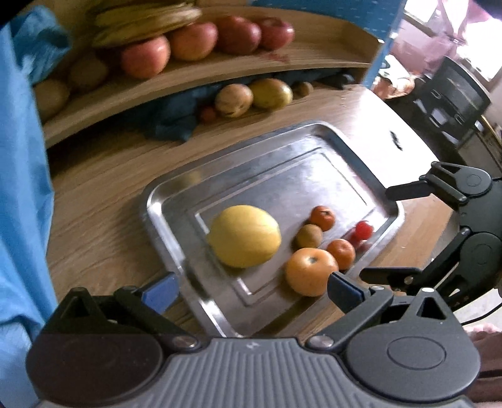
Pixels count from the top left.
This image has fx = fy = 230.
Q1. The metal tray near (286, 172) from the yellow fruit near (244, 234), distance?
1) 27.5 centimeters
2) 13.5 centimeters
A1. 2

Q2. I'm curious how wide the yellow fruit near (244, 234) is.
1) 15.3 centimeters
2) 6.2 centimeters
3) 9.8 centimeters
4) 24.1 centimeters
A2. 2

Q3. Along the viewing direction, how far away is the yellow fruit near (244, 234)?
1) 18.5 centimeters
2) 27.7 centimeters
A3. 1

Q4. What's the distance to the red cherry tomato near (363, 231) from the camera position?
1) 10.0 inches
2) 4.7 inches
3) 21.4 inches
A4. 1

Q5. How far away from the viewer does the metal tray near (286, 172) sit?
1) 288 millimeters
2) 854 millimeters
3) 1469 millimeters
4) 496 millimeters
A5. 1

